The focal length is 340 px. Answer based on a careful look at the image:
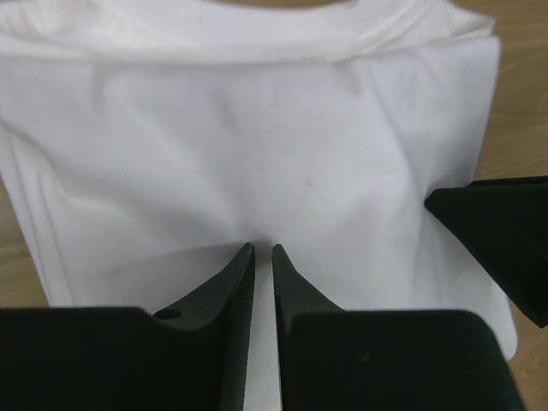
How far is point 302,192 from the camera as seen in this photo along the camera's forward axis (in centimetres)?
16.9

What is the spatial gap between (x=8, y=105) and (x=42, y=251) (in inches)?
2.13

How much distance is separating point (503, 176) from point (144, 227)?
0.27m

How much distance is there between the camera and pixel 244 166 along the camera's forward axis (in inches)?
6.11

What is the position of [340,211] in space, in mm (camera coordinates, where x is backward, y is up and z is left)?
(-178, -1, -34)

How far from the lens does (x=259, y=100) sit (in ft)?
0.50

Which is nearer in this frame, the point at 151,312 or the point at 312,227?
the point at 151,312

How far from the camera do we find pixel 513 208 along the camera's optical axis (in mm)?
159

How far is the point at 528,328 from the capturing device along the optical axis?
330 mm

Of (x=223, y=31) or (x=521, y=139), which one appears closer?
(x=223, y=31)

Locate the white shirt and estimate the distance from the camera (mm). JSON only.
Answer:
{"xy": [257, 128], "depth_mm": 155}

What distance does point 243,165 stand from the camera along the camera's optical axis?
0.15 m

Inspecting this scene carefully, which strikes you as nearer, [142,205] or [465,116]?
[142,205]

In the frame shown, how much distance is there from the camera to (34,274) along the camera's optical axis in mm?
133

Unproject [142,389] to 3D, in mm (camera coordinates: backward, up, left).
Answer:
(-40, -21, 16)

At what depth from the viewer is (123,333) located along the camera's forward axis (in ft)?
0.11

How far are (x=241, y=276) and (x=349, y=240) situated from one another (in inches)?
3.64

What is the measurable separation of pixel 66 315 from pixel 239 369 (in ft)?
0.25
